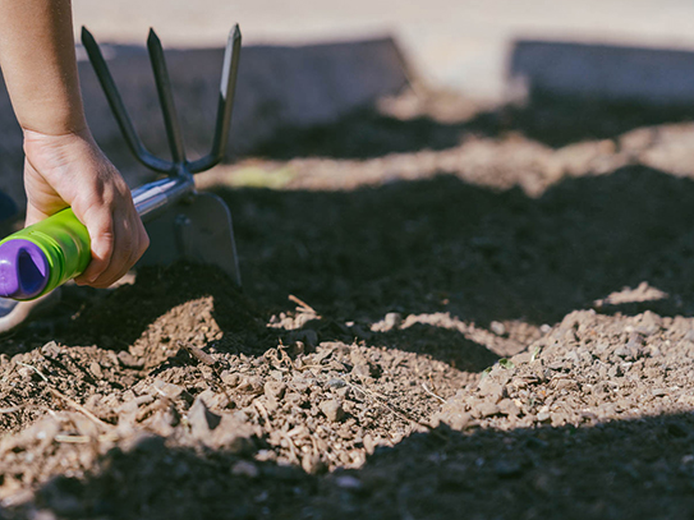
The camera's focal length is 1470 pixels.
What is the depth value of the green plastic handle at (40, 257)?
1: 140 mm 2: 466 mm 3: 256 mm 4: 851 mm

4

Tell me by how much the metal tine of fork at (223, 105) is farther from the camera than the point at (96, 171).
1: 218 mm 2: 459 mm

1

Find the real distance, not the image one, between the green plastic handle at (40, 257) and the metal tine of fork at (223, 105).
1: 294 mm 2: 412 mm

1

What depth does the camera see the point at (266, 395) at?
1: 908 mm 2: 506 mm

1

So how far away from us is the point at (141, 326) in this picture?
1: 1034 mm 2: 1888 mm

1

